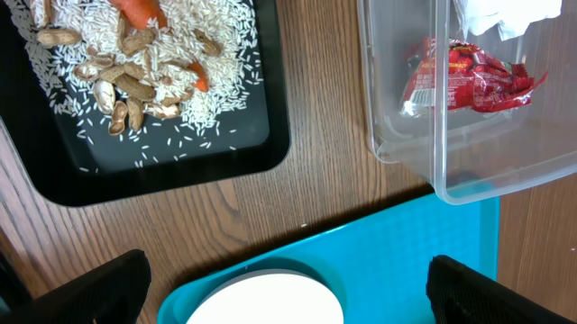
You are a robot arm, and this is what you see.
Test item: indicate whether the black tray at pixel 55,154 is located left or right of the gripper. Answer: left
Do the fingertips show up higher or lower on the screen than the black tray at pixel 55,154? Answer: lower
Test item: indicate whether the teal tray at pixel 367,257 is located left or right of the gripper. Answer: right
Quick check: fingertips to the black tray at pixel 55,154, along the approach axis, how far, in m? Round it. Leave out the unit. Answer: 0.13
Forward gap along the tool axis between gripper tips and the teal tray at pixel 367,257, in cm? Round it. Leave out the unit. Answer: 19
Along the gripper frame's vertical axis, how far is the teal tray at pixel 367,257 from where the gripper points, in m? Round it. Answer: 0.18 down
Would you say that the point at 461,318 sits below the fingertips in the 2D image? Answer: yes
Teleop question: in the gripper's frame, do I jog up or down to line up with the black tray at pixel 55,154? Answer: down
